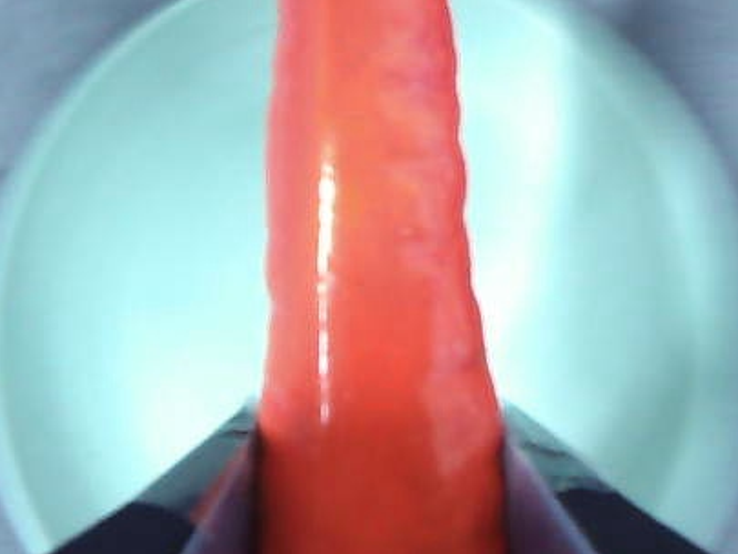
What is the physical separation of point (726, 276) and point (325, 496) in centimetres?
14.8

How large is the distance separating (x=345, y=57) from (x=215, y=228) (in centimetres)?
14.5

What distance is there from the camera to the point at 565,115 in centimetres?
21.9

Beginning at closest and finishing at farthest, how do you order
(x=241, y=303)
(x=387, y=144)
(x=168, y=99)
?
1. (x=387, y=144)
2. (x=241, y=303)
3. (x=168, y=99)

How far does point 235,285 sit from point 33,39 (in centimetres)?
12.0

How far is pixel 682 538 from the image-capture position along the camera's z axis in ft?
0.301

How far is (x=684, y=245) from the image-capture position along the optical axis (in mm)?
216

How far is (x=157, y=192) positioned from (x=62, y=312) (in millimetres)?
48

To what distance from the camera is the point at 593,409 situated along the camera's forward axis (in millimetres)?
212

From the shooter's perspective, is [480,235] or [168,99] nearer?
[480,235]

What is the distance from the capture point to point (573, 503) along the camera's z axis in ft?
0.324

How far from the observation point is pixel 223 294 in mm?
249

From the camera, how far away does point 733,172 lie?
8.60 inches

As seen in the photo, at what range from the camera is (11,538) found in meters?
0.252

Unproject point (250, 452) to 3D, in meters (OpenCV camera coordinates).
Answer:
(-0.017, 0.025, 0.117)

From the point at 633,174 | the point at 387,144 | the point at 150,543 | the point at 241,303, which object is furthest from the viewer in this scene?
the point at 241,303

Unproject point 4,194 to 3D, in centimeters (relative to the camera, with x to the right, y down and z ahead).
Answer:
(-12.2, -2.8, 27.7)

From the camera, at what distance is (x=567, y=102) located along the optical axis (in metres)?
0.218

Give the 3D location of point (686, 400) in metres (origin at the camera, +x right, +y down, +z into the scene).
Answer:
(0.081, 0.031, 0.210)

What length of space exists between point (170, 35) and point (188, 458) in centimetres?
19.5

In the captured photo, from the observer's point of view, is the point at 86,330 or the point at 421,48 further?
the point at 86,330

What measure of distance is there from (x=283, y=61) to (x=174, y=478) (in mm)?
62

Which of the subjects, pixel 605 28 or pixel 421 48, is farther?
pixel 605 28
